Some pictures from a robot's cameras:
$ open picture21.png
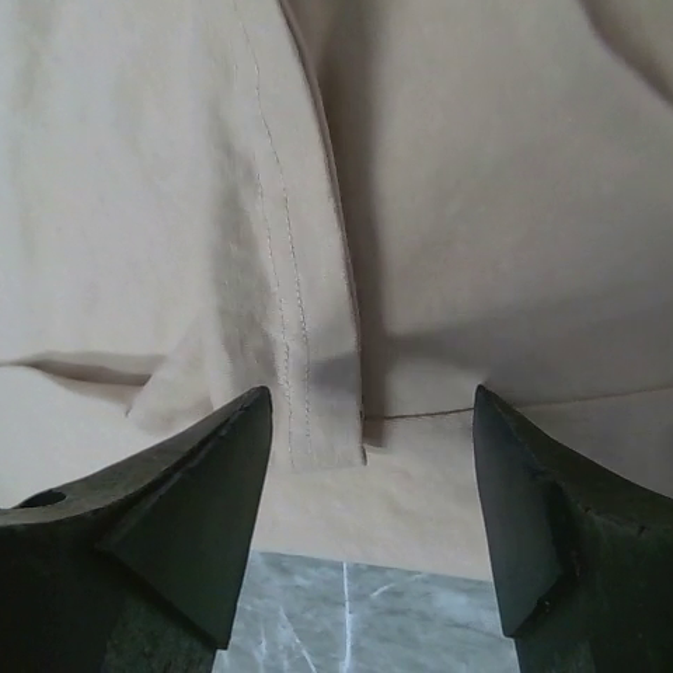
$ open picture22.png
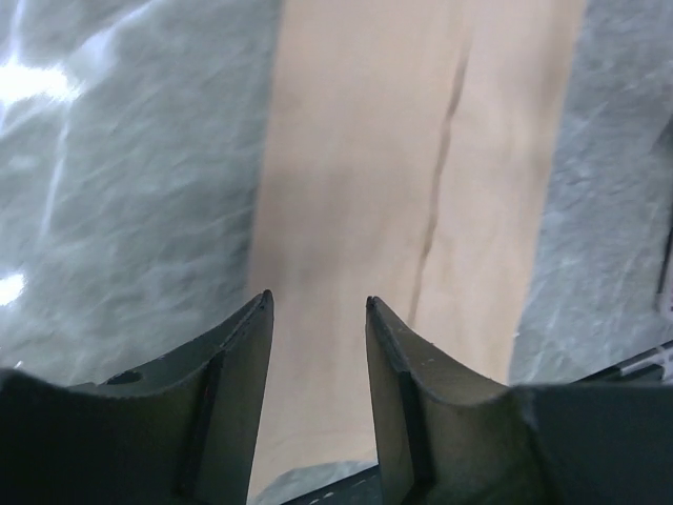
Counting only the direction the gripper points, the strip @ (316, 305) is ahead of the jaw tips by 52mm.
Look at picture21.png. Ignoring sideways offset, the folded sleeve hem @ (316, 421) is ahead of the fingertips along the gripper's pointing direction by 9mm.
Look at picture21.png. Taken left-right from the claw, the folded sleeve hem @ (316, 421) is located 18mm left.
